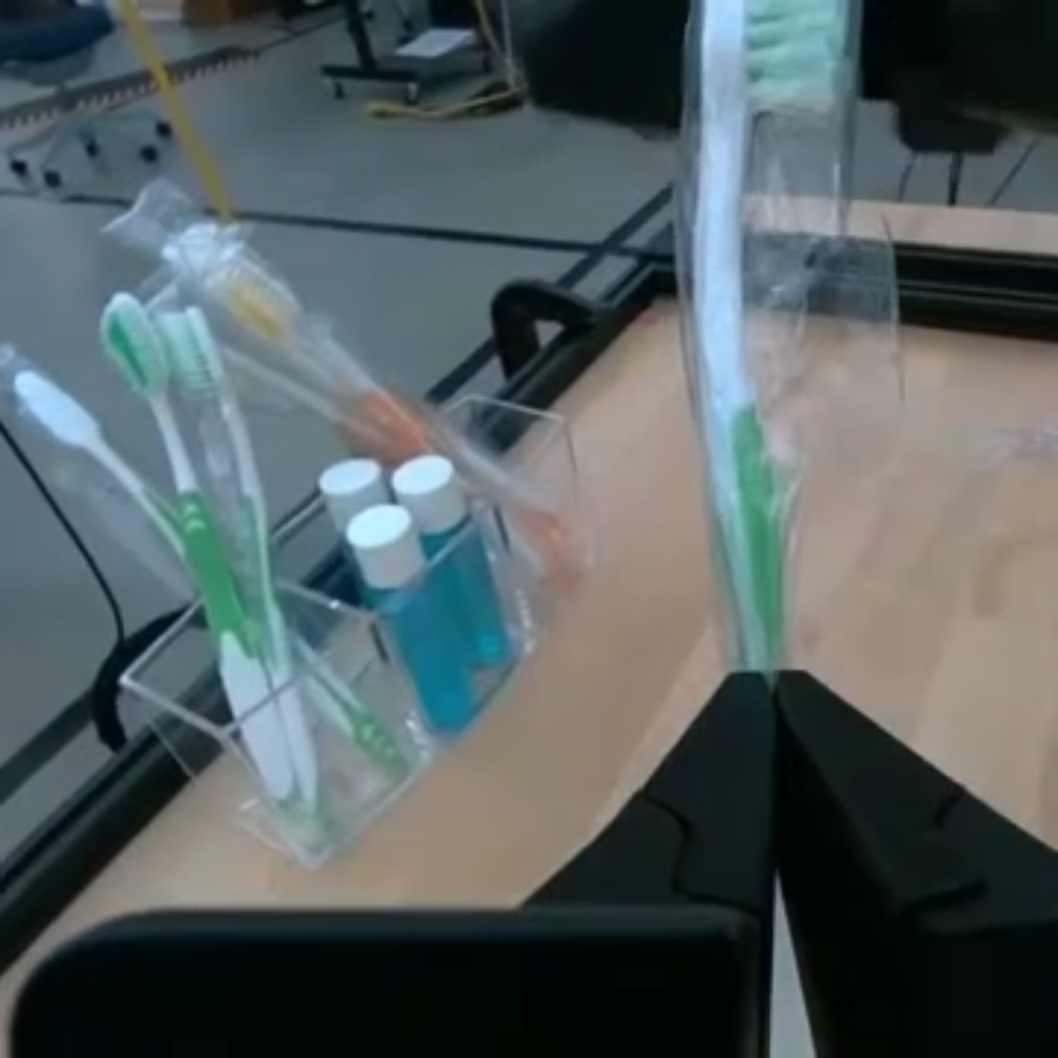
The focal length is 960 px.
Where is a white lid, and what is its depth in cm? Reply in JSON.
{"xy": [380, 533], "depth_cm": 32.1}
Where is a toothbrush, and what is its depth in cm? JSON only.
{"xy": [130, 342], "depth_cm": 30.1}
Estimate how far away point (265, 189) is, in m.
3.51
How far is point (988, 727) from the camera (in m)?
0.35
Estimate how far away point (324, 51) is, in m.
4.88
